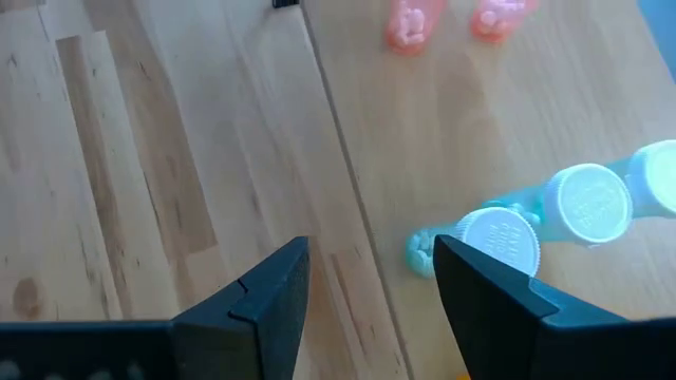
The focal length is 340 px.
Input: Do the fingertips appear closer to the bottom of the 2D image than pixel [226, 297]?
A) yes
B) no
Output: B)
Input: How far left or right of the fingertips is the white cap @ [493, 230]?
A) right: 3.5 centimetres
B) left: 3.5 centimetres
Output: A)
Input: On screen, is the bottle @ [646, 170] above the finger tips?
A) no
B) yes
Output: B)
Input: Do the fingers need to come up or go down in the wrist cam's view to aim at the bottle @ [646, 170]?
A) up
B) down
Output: A)
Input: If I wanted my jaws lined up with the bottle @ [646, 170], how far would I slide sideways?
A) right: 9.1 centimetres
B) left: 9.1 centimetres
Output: A)
